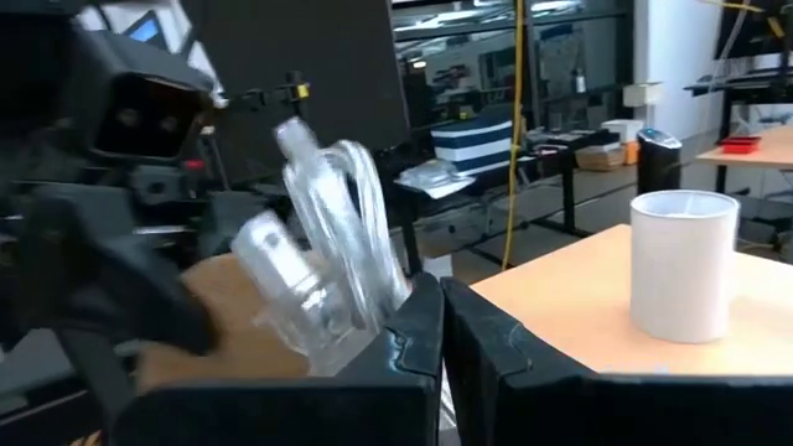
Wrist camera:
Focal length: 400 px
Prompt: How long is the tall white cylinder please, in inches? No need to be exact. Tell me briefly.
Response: around 11 inches

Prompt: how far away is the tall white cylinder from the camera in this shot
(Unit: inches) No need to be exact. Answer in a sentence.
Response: The depth is 25 inches.

